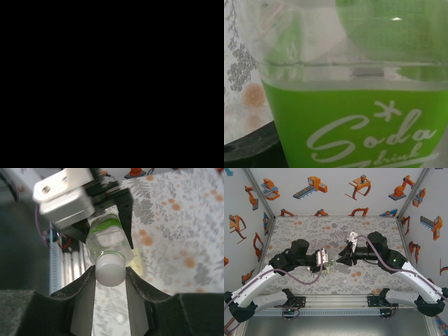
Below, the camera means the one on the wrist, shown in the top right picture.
Operator: What's the 3D distance the spot at column 231, row 7 to the spot at column 239, row 67?
Robot: around 0.108 m
Operator: How much farther away does the spot at column 239, row 67 sit than the spot at column 318, row 148?
Robot: around 0.422 m
Operator: camera distance: the spot at column 296, row 122 less than the spot at column 255, row 89? Yes or no?
Robot: yes
Operator: Depth to the spot at column 370, row 126, please.
Robot: around 0.060 m
Operator: Calculate the distance from the spot at column 318, row 148 to the spot at column 370, row 126.
Robot: around 0.014 m
